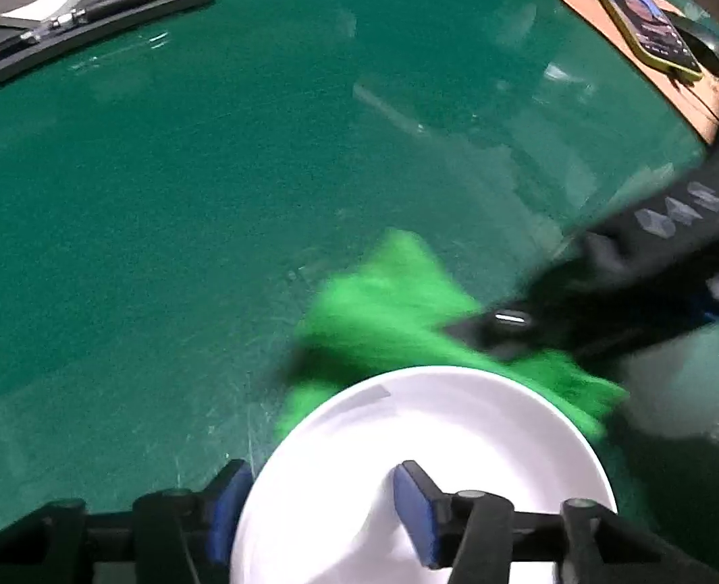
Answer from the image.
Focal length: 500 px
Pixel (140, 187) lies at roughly 21.9 centimetres from the camera.
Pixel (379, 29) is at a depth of 30.6 centimetres.
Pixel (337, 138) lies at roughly 25.2 centimetres from the camera.
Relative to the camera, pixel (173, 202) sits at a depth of 21.8 centimetres.
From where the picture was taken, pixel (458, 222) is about 24.0 centimetres away.
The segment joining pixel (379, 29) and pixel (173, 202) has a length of 19.0 centimetres.
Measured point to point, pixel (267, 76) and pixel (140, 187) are 10.1 centimetres apart.
